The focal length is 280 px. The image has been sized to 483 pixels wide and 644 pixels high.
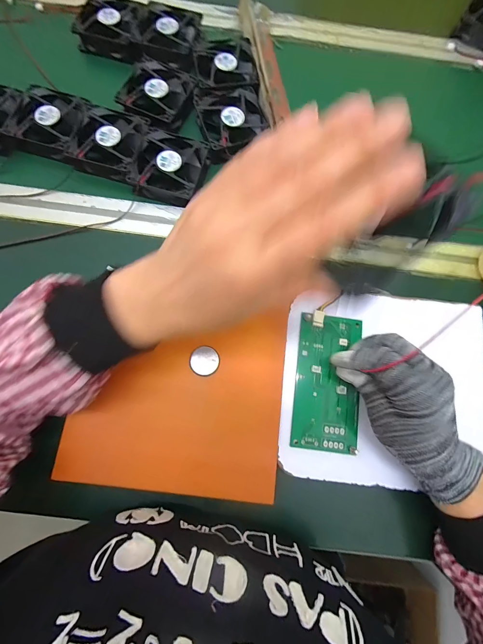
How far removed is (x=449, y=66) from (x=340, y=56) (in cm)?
16.4

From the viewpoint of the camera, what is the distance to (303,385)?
28.8 cm

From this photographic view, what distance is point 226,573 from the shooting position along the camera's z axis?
0.195 metres

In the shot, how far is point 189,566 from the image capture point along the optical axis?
193mm

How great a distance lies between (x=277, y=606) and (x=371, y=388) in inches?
6.70

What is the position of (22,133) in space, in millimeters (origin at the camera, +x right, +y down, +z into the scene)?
(-264, -227, 343)

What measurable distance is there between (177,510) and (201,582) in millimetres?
69

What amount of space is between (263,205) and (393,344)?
17.5cm

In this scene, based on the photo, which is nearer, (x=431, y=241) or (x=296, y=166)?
(x=296, y=166)

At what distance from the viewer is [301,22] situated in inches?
16.71

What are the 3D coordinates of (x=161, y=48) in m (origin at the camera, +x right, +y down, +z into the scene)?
(-0.106, -0.365, 0.379)

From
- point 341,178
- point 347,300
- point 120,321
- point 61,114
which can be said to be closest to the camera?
point 341,178

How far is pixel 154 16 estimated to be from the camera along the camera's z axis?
1.262ft

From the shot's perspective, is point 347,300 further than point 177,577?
Yes

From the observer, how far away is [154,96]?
0.356m

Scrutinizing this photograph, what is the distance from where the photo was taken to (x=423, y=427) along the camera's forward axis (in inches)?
8.46

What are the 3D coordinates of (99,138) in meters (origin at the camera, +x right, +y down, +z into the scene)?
(-0.170, -0.219, 0.339)

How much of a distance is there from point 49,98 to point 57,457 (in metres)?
0.419

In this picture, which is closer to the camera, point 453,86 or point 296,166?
point 296,166

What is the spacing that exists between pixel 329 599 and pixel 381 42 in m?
0.664

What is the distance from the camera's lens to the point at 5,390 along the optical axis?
18.4 centimetres

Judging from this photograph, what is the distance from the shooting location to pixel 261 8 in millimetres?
412

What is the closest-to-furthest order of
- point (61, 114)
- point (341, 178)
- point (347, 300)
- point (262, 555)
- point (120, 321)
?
point (341, 178)
point (120, 321)
point (262, 555)
point (347, 300)
point (61, 114)
